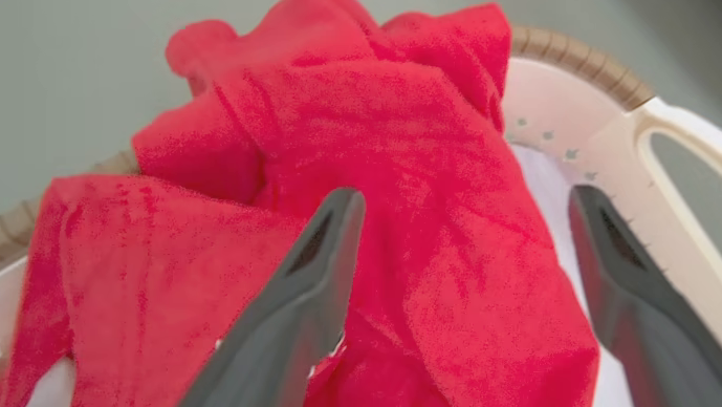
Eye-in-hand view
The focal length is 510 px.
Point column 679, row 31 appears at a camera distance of 0.344 meters.
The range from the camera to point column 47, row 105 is 0.304 meters.
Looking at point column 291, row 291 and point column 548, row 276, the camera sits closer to point column 291, row 291.
